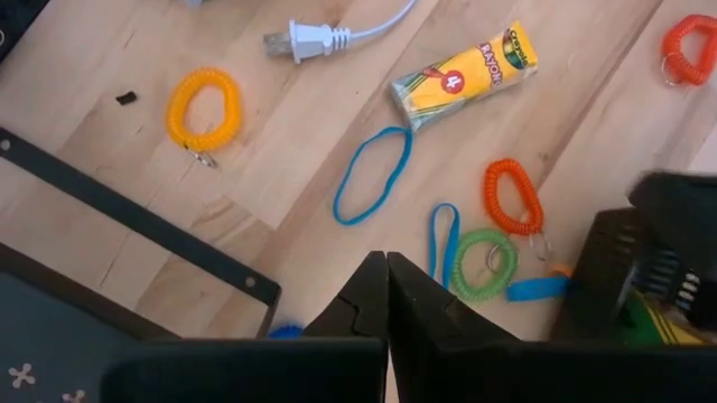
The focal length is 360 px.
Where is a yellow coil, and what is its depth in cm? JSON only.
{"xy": [207, 76], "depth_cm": 23.3}
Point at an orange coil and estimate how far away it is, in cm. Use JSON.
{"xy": [501, 167], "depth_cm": 25.4}
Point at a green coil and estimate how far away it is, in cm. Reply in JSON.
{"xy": [472, 294], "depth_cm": 25.5}
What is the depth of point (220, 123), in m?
0.235
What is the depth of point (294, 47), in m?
0.221
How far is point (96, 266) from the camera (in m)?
0.228
